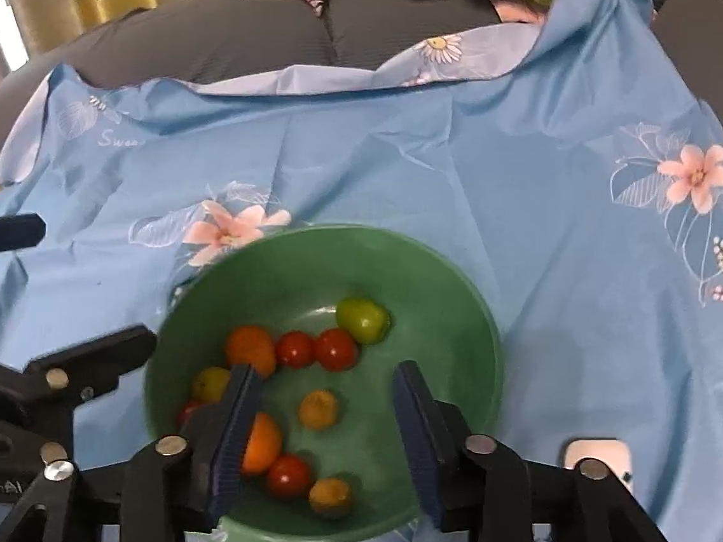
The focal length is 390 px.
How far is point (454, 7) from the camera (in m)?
0.49
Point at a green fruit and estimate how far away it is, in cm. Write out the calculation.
Pixel: (364, 320)
Endpoints: (337, 305), (385, 334)
Size in pixels = sqrt((385 - 337)^2 + (334 - 305)^2) = 56 px
True size ≈ 4.2 cm
Distance = focal length * true size / size in pixels = 390 * 4.2 / 56 = 29.2 cm
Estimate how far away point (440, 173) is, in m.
0.42
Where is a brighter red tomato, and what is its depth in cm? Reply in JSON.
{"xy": [294, 351], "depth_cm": 27.1}
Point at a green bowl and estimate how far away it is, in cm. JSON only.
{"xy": [283, 283], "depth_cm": 29.0}
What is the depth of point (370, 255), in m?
0.27
